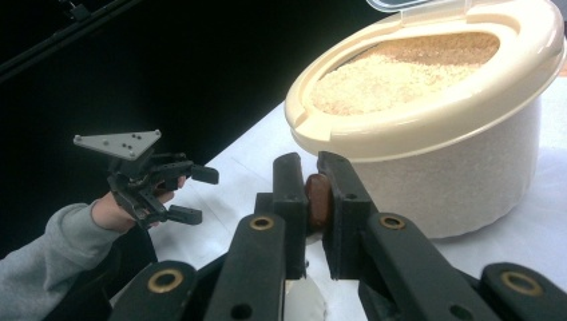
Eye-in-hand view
what's the real distance the grain @ (408, 63) to the sleeve @ (46, 254)
a) 50.2cm
b) 88.5cm
c) 275.8cm
d) 156.3cm
a)
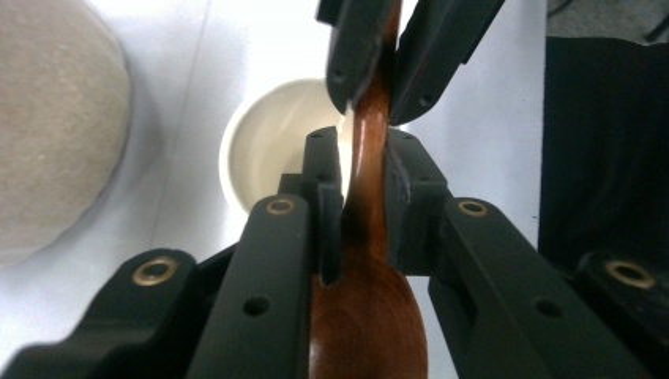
what's the real distance the surface at (27, 59) to the wooden spoon @ (366, 237)
a) 13.4cm
b) 20.6cm
a)
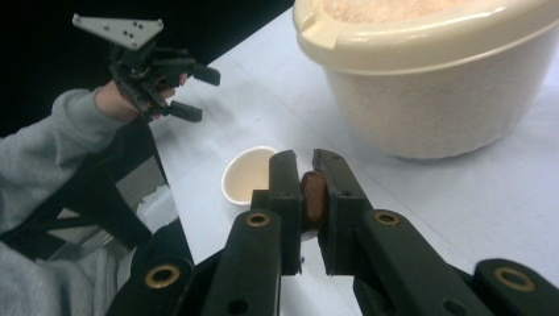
what's the real distance the cup @ (245, 175) to the spoon handle @ (313, 195)
a) 20.3cm
b) 52.9cm
c) 32.8cm
a)
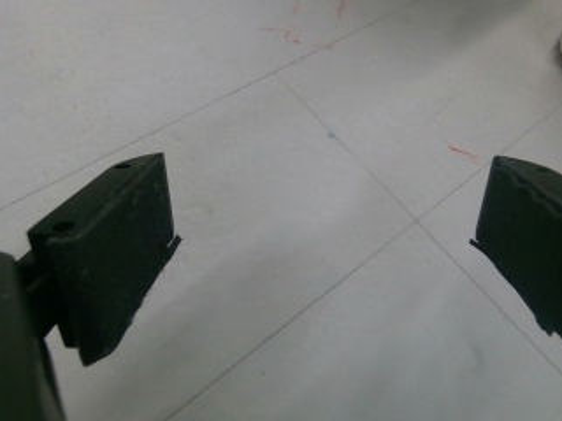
what's the real distance the table @ (280, 132) to the surface at (237, 72)
a) 3.8cm
b) 2.6cm
a)
